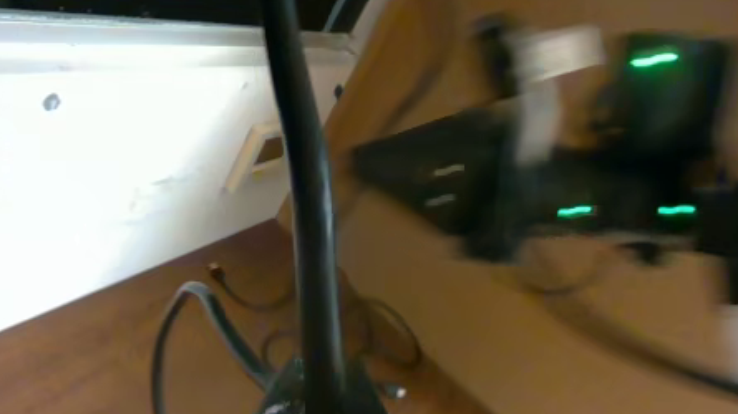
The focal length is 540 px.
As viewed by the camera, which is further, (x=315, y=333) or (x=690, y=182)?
(x=690, y=182)

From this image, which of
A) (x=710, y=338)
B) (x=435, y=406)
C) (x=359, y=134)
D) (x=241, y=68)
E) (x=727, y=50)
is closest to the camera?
(x=727, y=50)

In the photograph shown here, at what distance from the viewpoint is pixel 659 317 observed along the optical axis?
825mm

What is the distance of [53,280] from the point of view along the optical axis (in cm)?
65.0

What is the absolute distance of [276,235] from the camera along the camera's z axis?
107.4 centimetres

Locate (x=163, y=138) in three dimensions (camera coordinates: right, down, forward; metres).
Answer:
(-0.251, -0.084, 0.640)

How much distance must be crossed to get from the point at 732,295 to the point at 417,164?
7.24 inches

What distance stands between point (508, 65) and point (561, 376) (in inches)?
30.11

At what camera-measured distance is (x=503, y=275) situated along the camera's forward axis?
36.72 inches

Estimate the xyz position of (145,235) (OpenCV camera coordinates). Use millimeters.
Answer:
(-323, 42, 756)

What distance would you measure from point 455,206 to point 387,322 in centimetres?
74.6

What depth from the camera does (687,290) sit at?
801mm

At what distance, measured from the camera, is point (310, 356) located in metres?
0.08

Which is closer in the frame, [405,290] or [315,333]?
[315,333]

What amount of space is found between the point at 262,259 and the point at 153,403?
37.2 centimetres

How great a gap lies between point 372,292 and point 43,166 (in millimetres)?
676

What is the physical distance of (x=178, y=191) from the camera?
0.75 meters

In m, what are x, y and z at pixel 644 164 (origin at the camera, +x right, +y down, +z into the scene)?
(0.162, -0.025, 0.328)

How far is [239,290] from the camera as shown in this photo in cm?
90.1

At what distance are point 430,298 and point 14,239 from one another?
0.69 metres

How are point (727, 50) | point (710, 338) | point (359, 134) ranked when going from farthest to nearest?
point (359, 134), point (710, 338), point (727, 50)

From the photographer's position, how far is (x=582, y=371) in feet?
2.96

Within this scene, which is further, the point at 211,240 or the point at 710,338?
the point at 211,240
